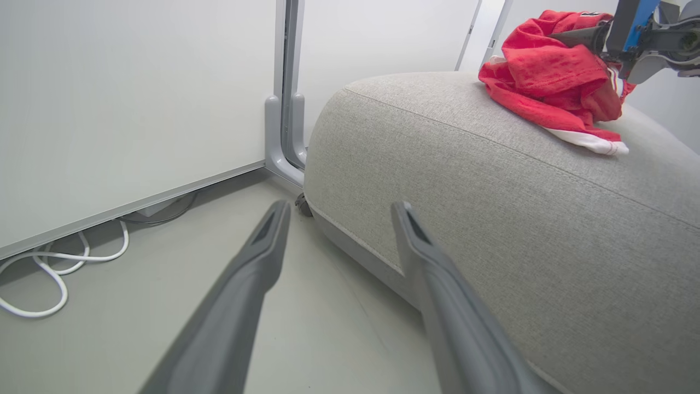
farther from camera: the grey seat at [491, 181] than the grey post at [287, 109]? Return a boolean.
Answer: false
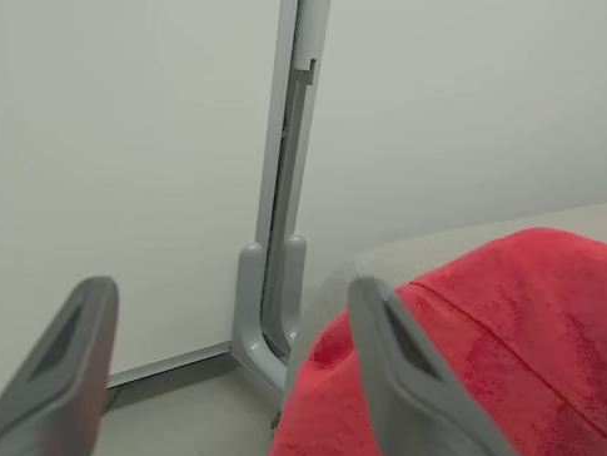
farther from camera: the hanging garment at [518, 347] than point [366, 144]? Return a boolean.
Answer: false
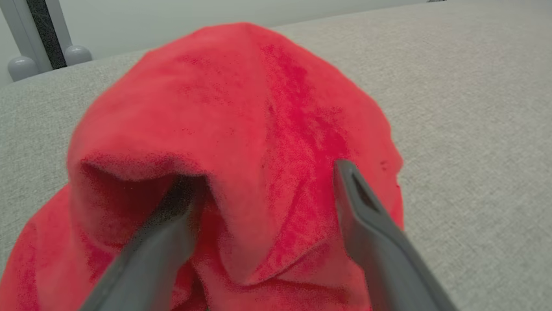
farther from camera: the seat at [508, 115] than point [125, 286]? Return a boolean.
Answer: true
